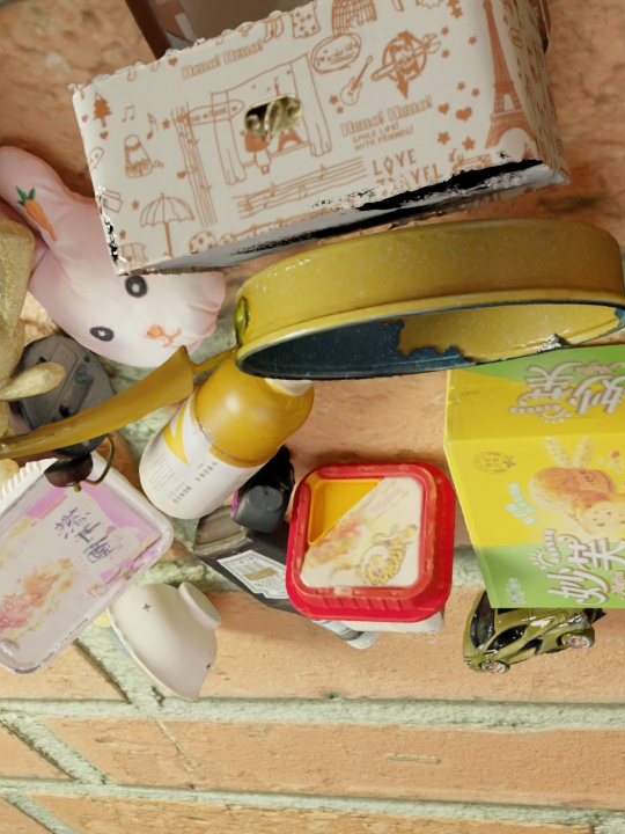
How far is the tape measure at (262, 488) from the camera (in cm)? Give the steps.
Edge pixels: (290, 459), (231, 519)
Actual span: about 6.1 cm
Span in pixels = sqrt((290 - 231)^2 + (519 - 459)^2) = 84 px
Focal length: about 1060 px
Depth = focal length * actual span / span in pixels = 1060 * 6.1 / 84 = 77.0 cm
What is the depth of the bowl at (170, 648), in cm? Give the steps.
Edge pixels: (184, 582), (184, 699)
Actual span: about 10.5 cm
Span in pixels = 699 - 582 = 117 px
Depth = focal length * actual span / span in pixels = 1060 * 10.5 / 117 = 95.1 cm
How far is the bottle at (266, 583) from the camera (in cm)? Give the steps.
Edge pixels: (203, 516), (376, 639)
Actual span: about 17.7 cm
Span in pixels = sqrt((376 - 203)^2 + (639 - 516)^2) = 212 px
Depth = focal length * actual span / span in pixels = 1060 * 17.7 / 212 = 88.5 cm
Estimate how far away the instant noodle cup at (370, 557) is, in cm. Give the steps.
Edge pixels: (287, 547), (453, 547)
Actual span: about 12.1 cm
Span in pixels = 453 - 287 = 166 px
Depth = focal length * actual span / span in pixels = 1060 * 12.1 / 166 = 77.3 cm
